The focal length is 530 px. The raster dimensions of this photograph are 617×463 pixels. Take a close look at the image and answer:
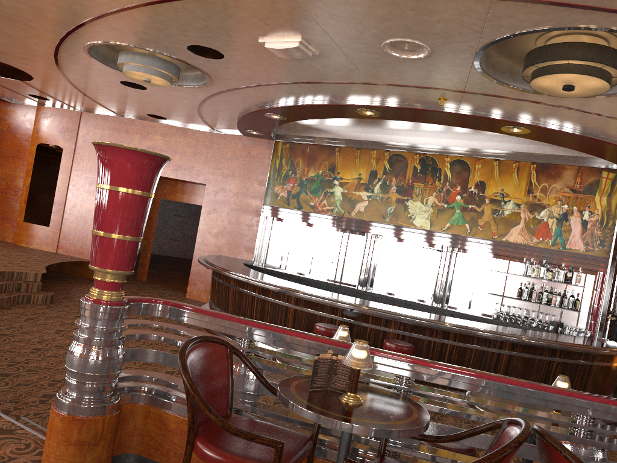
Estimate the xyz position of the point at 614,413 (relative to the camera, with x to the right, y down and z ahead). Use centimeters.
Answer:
(138, 78, 240)

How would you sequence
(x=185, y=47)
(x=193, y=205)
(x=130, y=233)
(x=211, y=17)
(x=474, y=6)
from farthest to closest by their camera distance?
(x=193, y=205) → (x=185, y=47) → (x=211, y=17) → (x=474, y=6) → (x=130, y=233)

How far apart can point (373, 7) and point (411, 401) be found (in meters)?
3.12

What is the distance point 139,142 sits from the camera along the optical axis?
11430mm

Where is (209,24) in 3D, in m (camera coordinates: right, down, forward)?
(-0.96, -2.08, 5.19)

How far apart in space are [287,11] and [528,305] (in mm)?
6256

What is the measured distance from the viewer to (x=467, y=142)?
9.00 meters

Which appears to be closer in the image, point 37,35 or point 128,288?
point 37,35

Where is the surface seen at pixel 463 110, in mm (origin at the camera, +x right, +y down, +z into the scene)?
(1888, -1561, 6503)

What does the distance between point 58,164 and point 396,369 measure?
59.8 feet

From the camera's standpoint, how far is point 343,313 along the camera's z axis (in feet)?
22.0

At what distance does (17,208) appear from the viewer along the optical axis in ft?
39.8

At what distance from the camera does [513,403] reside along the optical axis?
3315 mm

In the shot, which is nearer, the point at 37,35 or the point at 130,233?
the point at 130,233

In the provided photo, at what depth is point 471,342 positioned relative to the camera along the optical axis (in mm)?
6389

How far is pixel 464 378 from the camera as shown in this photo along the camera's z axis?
97.7 inches

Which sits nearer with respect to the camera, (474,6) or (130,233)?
(130,233)

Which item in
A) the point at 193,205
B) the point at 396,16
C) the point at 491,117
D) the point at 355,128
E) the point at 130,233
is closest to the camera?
the point at 130,233

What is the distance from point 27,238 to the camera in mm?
11886

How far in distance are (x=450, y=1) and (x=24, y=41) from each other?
18.9 feet

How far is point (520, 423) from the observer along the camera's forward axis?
79.9 inches

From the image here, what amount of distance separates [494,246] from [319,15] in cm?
548

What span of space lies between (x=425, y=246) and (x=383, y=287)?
1.08 metres
